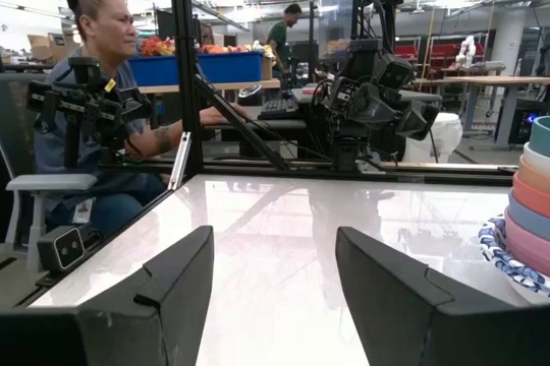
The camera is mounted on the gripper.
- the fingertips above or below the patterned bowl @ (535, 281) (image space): above
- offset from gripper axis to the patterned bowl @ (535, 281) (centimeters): right 26, then down 14
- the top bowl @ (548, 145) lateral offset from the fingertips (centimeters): right 26
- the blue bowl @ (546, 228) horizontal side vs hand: right
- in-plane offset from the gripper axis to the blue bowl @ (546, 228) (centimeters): right 27, then down 9
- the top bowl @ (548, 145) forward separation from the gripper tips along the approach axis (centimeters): 19
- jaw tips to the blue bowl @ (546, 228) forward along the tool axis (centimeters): 17
